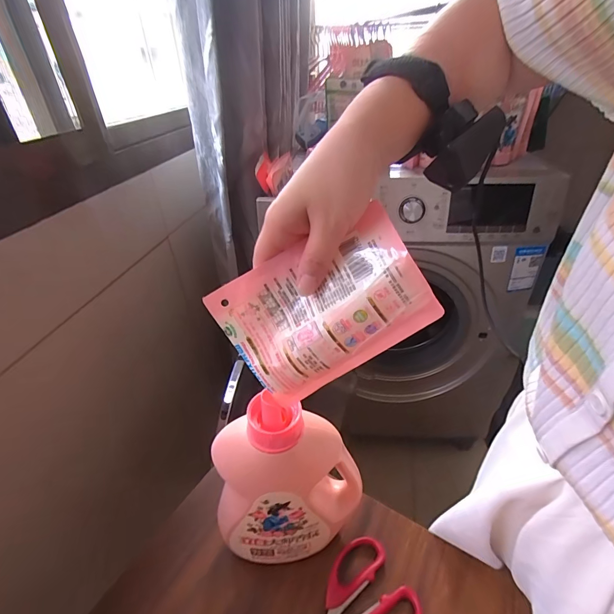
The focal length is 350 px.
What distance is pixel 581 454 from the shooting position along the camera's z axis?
8.53 inches

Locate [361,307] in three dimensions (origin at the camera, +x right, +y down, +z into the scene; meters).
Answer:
(0.037, 0.000, 0.239)

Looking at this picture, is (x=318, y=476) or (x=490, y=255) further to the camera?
(x=490, y=255)

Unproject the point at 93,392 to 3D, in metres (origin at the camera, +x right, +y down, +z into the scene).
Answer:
(-0.427, 0.171, 0.743)

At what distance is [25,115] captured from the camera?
0.524 metres

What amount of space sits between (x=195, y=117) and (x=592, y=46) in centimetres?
57.2

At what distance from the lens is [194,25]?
540 mm

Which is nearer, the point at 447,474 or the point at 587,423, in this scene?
the point at 587,423

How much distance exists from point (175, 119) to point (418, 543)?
85.3cm

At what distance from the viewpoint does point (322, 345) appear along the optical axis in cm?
25.3

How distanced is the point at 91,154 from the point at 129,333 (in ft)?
1.222

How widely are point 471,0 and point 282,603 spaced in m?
0.567

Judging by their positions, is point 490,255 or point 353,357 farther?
point 490,255

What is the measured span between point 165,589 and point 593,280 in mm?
470

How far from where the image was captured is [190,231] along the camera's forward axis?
860 millimetres

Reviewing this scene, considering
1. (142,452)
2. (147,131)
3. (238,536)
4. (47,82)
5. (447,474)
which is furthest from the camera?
(447,474)

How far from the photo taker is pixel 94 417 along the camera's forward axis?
2.451ft

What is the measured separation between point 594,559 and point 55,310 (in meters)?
0.933

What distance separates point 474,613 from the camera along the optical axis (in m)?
0.358

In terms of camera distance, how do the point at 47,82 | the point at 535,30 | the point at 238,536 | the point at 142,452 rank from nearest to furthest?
the point at 535,30, the point at 238,536, the point at 47,82, the point at 142,452

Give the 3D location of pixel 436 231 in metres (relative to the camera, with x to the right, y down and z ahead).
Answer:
(0.268, -0.156, 0.715)

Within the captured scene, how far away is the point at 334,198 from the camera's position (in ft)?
0.727

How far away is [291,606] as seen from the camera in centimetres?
36.5
